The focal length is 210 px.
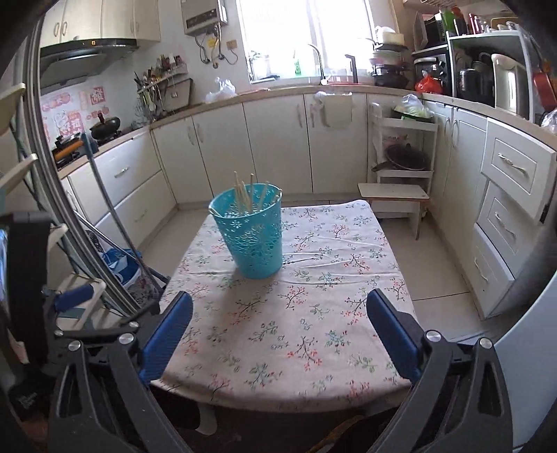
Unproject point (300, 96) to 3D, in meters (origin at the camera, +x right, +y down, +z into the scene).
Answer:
(0.120, -0.789, 1.052)

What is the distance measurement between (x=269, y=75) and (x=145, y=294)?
1.80m

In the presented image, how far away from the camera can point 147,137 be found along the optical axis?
4.045 feet

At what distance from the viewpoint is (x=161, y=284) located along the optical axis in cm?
97.7

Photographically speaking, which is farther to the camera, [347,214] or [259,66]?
[259,66]

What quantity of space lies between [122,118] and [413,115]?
88.99 inches

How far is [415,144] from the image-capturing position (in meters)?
1.04

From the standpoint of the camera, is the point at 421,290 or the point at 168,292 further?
the point at 421,290

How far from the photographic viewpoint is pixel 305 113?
1110mm

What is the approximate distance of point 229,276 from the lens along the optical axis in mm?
447

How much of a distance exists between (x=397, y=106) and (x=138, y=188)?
1.67 metres

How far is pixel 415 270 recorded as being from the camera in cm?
86.1

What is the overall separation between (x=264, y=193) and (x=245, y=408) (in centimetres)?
38.1

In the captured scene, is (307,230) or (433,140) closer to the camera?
(307,230)

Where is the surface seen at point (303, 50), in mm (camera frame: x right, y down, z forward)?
(188, -1476, 1254)

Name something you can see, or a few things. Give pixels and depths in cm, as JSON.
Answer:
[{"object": "small wooden stool", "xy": [393, 199], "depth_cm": 93.8}]

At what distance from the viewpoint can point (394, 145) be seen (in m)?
1.06

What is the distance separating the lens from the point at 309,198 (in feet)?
4.82
